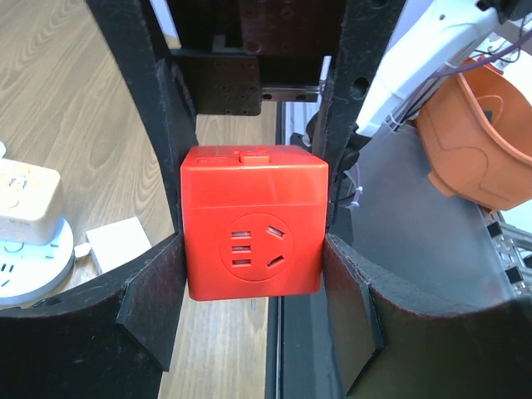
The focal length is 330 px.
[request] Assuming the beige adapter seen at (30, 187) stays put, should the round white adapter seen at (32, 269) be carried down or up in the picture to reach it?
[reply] up
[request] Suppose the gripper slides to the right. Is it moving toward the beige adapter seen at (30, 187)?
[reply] nope
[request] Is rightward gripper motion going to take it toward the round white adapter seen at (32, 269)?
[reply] nope
